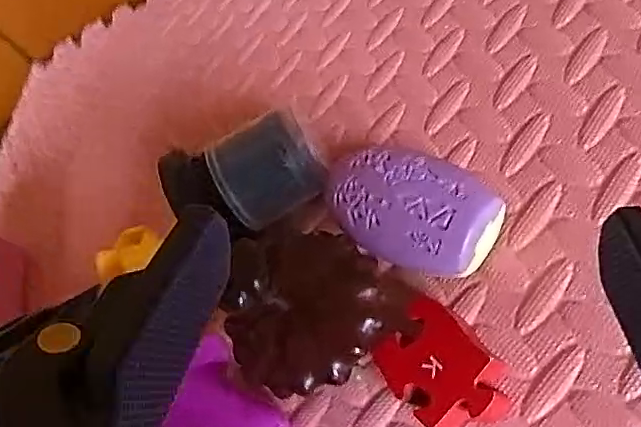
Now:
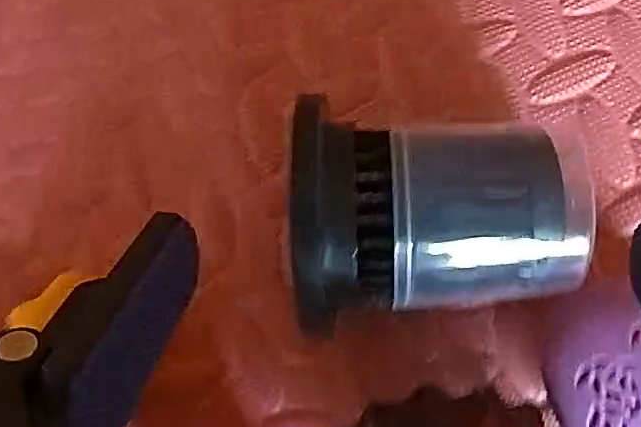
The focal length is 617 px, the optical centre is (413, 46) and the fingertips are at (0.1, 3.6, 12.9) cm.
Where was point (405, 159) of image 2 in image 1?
[213, 158]
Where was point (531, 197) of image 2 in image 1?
[270, 137]
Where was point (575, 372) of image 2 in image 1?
[334, 201]
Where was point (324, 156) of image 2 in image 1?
[174, 179]
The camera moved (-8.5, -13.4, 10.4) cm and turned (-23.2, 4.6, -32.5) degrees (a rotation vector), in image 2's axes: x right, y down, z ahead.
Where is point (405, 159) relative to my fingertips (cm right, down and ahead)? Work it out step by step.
Same point in image 1: (213, 158)
Lens distortion: small
Without the rotation = (213, 158) rotated by (23.2, -4.6, 32.5) degrees = (189, -234)
Shift in y = -234 − 159 = -393 px
Pixels from centre = -234 − 46 = -280 px
Depth = (focal length × move down − pixels from centre × move ahead) / shift = (617 × (-13.4) − (-280) × 10.4) / (-393) = (-8267.8 − (-2912)) / (-393) = -5355.8 / (-393) = 13.6 cm
Right of the camera = (x − centre x) × depth / focal length = (405 − 413) × 13.6 / 617 = -0.2 cm
Down from the camera = (y − centre y) × depth / focal length = (159 − 46) × 13.6 / 617 = 2.5 cm
Offset = (right, down, depth) − fingertips = (-0.2, 2.5, 13.6) − (0.1, 3.6, 12.9) = (-0.3, -1.1, 0.7) cm
Between the fingers? maybe
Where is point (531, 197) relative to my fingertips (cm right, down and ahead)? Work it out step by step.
Same point in image 1: (270, 137)
Lens distortion: small
Without the rotation = (270, 137) rotated by (23.2, -4.6, 32.5) degrees = (255, -219)
Shift in y = -219 − 197 = -416 px
Pixels from centre = -219 − 46 = -265 px
Depth = (focal length × move down − pixels from centre × move ahead) / shift = (617 × (-13.4) − (-265) × 10.4) / (-416) = (-8267.8 − (-2756)) / (-416) = -5511.8 / (-416) = 13.2 cm
Right of the camera = (x − centre x) × depth / focal length = (531 − 413) × 13.2 / 617 = 2.5 cm
Down from the camera = (y − centre y) × depth / focal length = (197 − 46) × 13.2 / 617 = 3.2 cm
Offset = (right, down, depth) − fingertips = (2.5, 3.2, 13.2) − (0.1, 3.6, 12.9) = (2.4, -0.4, 0.3) cm
Between the fingers? maybe
